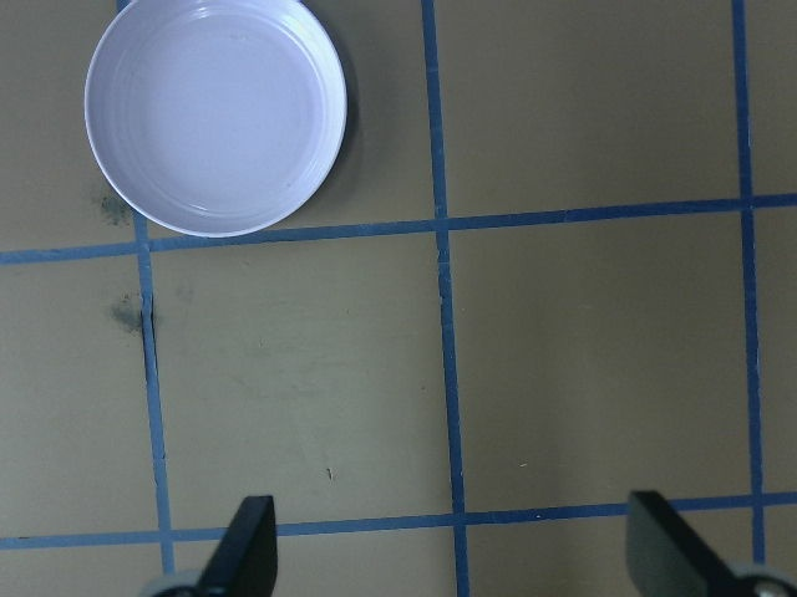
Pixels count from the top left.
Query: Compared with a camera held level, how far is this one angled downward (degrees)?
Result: 87
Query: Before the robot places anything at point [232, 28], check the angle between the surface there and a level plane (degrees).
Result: 9
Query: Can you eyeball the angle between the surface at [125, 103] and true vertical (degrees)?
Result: 63
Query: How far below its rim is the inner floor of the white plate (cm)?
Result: 2.3
